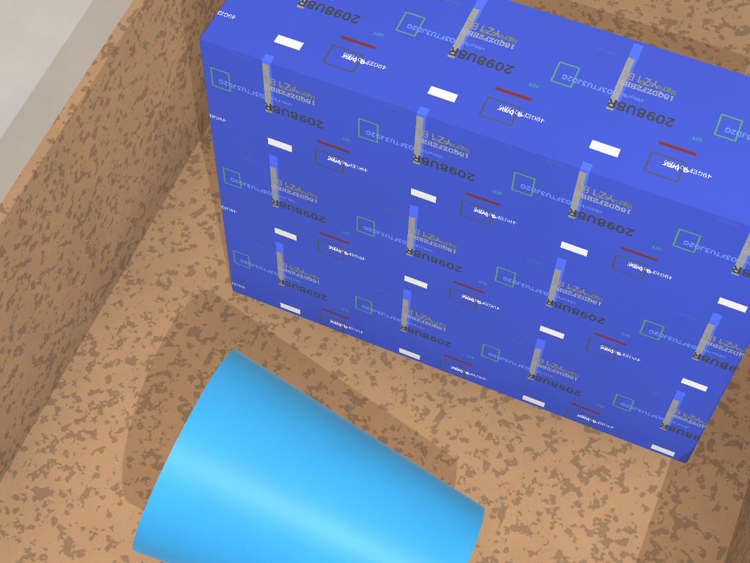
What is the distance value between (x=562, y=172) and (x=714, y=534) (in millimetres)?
193

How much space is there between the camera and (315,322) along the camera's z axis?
57.7 centimetres

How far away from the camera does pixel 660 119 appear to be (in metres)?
0.428

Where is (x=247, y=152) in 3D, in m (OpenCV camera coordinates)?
(-0.048, -0.049, 0.486)

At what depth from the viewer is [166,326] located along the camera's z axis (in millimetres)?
578

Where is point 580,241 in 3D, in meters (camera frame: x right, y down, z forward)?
(0.071, -0.014, 0.447)

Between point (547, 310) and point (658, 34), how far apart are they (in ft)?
0.516

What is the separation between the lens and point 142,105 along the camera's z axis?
1.797 feet

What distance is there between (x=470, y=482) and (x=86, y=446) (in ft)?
0.542

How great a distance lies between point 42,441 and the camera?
0.553m

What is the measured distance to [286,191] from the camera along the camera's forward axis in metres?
0.497

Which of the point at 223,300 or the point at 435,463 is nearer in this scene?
the point at 435,463

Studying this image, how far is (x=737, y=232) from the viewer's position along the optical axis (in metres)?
0.410

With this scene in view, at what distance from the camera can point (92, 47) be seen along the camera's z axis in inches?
25.81

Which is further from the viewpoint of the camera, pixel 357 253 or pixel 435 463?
pixel 435 463

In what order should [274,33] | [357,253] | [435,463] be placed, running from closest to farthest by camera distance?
[274,33] → [357,253] → [435,463]

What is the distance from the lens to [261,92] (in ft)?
1.487

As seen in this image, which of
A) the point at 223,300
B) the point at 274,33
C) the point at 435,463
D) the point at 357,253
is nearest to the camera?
the point at 274,33

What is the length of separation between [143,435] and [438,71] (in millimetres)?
217

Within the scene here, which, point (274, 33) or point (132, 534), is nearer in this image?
point (274, 33)

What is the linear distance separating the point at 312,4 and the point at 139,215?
17.2 centimetres

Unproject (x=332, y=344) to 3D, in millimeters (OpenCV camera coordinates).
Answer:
(-19, 28, 572)
